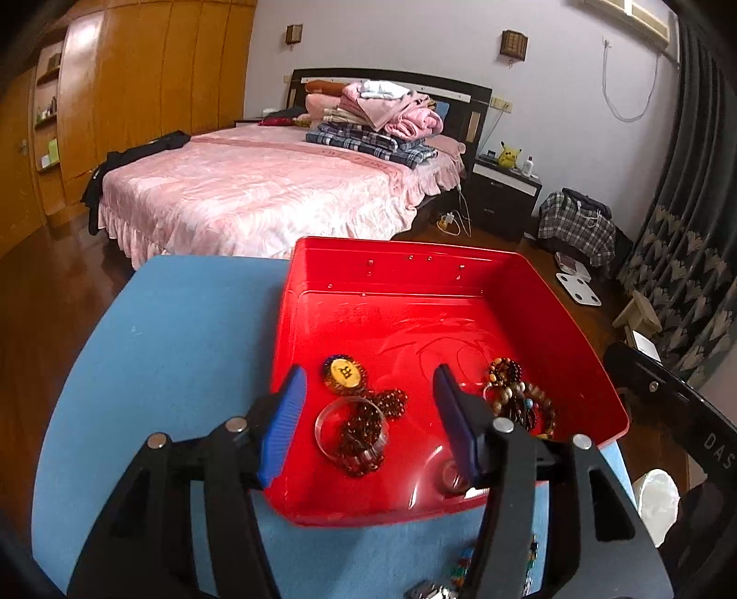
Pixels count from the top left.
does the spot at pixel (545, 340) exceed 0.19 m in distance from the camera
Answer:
Yes.
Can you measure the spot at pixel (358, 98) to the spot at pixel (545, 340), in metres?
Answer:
1.234
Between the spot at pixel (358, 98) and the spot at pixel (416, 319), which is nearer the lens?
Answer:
spot at pixel (416, 319)
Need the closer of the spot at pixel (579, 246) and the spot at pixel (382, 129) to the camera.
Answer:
spot at pixel (382, 129)
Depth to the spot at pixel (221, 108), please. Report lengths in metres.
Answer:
2.371
